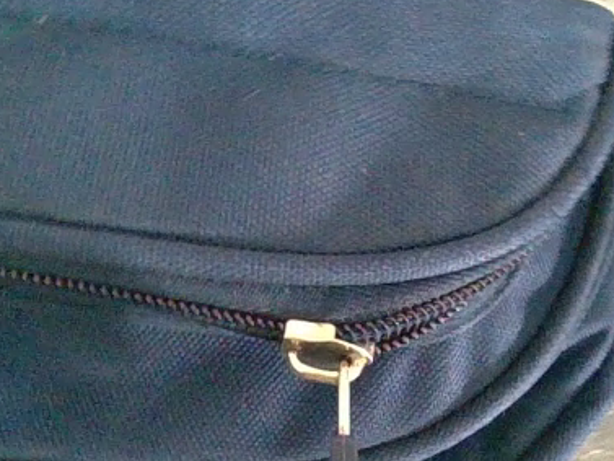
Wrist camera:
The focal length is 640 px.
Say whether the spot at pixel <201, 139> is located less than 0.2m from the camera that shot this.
yes
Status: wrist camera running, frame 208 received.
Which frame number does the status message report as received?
Frame 208
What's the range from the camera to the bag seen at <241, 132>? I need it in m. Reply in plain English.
The bag seen at <241, 132> appears at a camera distance of 0.113m.
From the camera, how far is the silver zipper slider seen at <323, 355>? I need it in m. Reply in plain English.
The camera is separated from the silver zipper slider seen at <323, 355> by 0.113m.
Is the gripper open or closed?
No gripper is visible, so can't tell.
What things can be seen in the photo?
A dark blue fabric bag with piped edges and a zipper with a shiny metal slider and pull.
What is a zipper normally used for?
It is used to open and close an item such as a bag or a piece of clothing.
